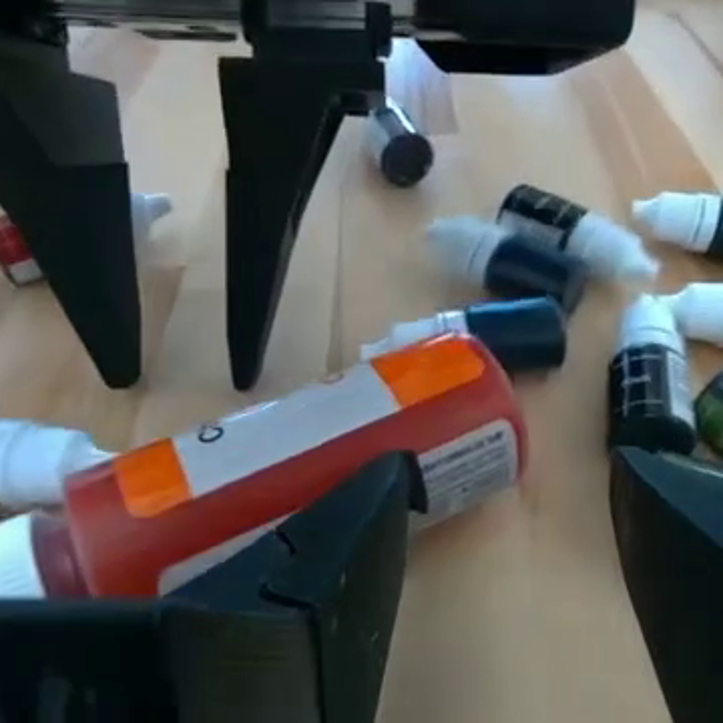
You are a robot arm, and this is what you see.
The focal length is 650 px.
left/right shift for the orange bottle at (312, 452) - 0.03 metres left.
